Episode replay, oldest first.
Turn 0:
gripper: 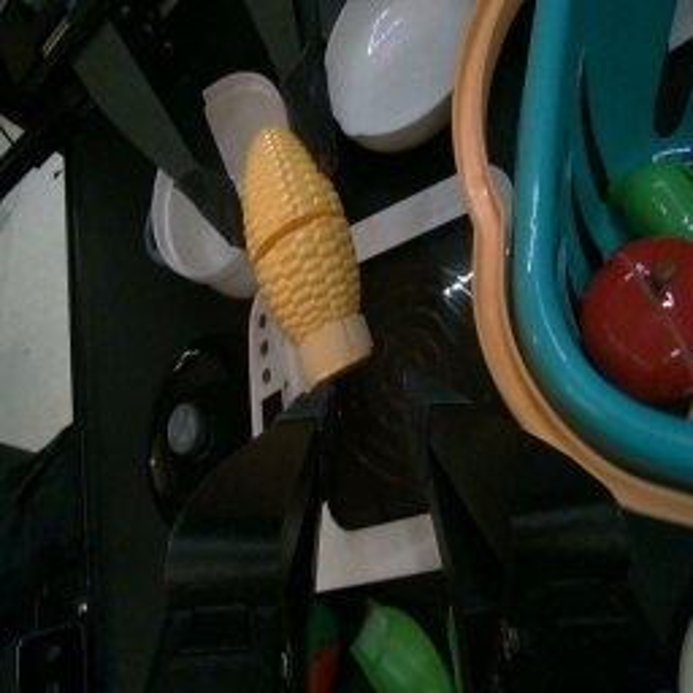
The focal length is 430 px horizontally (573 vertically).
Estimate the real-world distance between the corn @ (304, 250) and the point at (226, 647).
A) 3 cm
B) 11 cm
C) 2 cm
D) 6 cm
B) 11 cm
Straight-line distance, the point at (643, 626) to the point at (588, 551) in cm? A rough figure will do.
1 cm
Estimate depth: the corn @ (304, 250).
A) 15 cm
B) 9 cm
A) 15 cm
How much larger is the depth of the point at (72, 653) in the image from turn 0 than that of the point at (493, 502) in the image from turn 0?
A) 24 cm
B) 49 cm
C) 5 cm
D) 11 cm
A) 24 cm
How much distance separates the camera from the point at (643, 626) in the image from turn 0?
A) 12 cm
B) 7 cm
B) 7 cm
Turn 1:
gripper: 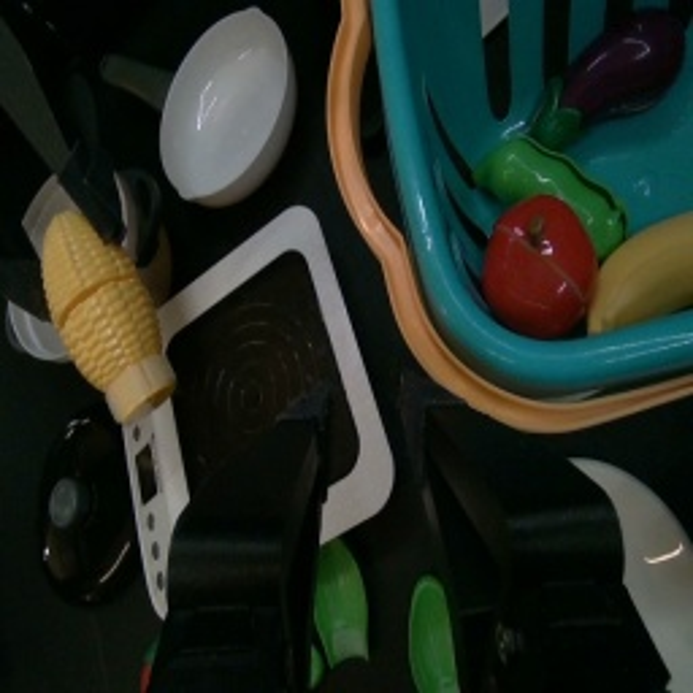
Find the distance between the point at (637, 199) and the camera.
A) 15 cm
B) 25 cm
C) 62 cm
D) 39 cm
B) 25 cm
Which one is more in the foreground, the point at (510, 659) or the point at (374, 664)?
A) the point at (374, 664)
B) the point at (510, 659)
B) the point at (510, 659)
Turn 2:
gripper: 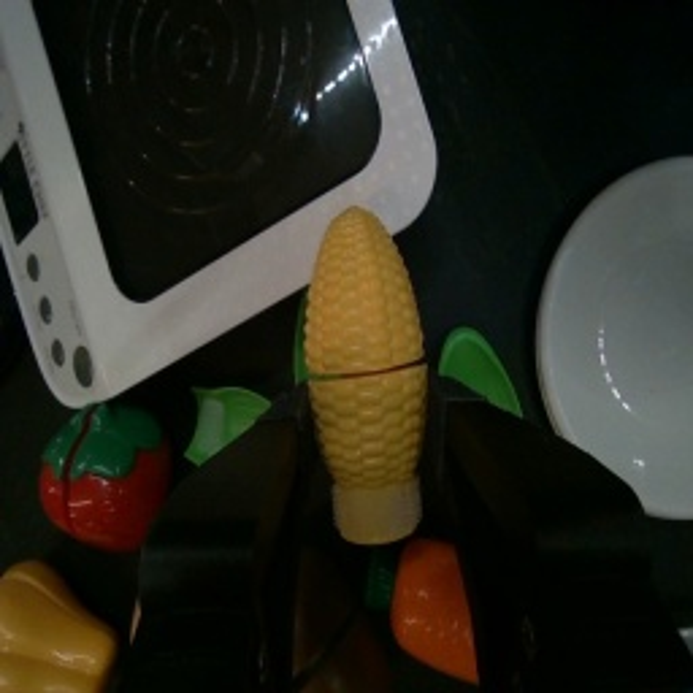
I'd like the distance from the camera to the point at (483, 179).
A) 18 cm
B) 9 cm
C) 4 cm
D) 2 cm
A) 18 cm
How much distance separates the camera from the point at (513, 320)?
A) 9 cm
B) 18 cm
B) 18 cm
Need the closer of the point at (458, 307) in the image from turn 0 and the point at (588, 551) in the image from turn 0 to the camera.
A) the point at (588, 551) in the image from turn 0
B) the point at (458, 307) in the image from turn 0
A) the point at (588, 551) in the image from turn 0
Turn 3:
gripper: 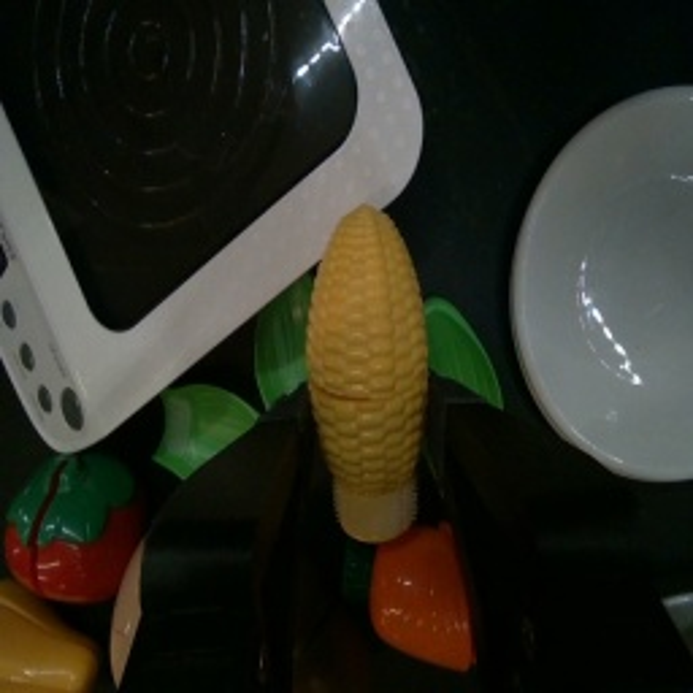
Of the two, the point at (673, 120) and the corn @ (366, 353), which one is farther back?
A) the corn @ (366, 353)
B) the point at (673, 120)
B) the point at (673, 120)
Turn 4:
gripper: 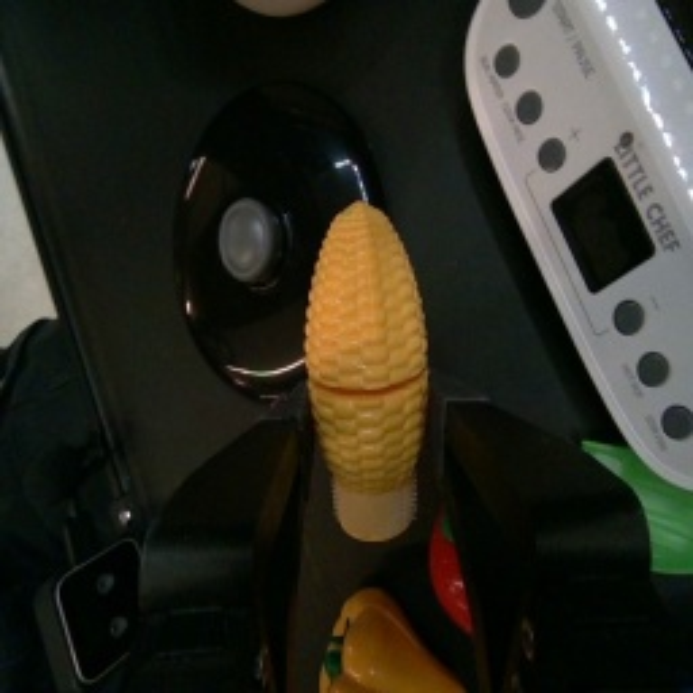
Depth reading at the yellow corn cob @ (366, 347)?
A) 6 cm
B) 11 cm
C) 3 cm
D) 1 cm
B) 11 cm
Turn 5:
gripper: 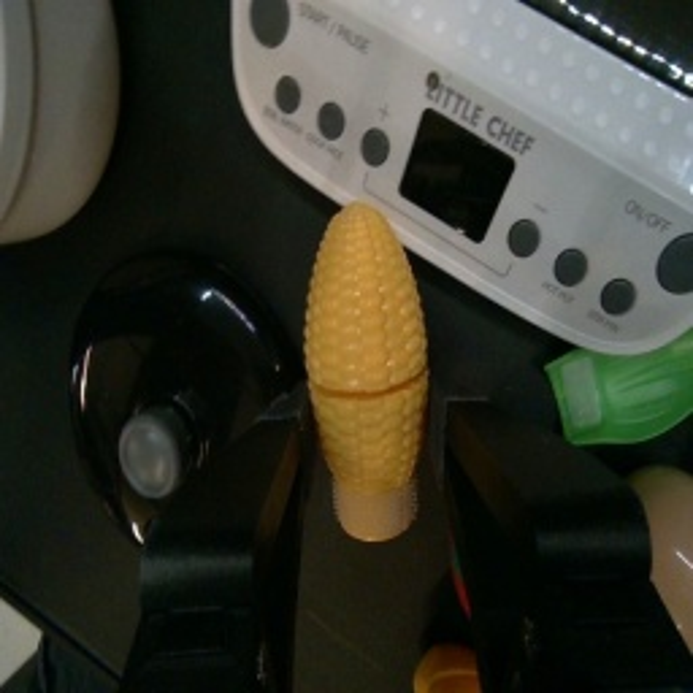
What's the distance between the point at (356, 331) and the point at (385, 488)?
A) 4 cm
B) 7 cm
A) 4 cm
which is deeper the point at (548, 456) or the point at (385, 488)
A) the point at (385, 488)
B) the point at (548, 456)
A) the point at (385, 488)
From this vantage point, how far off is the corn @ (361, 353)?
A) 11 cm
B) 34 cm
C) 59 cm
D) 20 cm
A) 11 cm
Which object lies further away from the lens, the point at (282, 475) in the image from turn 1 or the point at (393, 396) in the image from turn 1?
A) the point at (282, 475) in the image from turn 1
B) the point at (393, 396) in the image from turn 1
B) the point at (393, 396) in the image from turn 1
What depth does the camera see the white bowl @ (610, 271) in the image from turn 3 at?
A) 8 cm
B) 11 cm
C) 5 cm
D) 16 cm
D) 16 cm
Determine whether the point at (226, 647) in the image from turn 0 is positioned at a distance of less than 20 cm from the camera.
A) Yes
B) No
A) Yes
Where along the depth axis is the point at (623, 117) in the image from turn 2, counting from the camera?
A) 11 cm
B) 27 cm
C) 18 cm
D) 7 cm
C) 18 cm
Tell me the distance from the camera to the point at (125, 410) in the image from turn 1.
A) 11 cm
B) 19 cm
B) 19 cm
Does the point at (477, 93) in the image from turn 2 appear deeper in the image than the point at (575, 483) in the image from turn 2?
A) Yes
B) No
A) Yes
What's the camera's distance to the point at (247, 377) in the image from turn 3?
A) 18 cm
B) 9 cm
A) 18 cm
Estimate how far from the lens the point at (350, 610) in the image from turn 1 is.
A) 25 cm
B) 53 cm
A) 25 cm
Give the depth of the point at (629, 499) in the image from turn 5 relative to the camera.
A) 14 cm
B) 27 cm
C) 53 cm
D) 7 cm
D) 7 cm
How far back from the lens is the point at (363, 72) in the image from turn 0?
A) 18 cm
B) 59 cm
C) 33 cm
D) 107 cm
C) 33 cm
